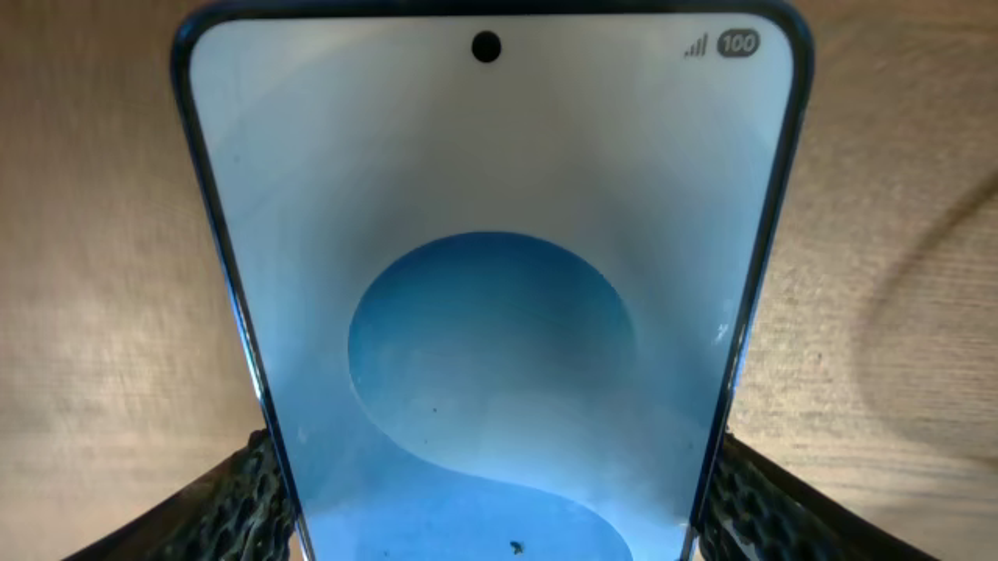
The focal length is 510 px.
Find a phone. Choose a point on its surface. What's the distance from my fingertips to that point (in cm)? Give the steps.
Where the fingertips would meet: pixel (494, 460), depth: about 9.5 cm
Phone: pixel (493, 169), depth: about 6.5 cm
Forward = object depth - fingertip depth = 6.5 - 9.5 = -3.0 cm
Right of the fingertips: about 0.0 cm
Down from the fingertips: about -4.8 cm
Distance = sqrt(forward^2 + right^2 + down^2) = sqrt((-3.0)^2 + 0.0^2 + (-4.8)^2) = 5.7 cm
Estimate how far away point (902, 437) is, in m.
0.180
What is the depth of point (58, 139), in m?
0.119
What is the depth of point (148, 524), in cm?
6.2
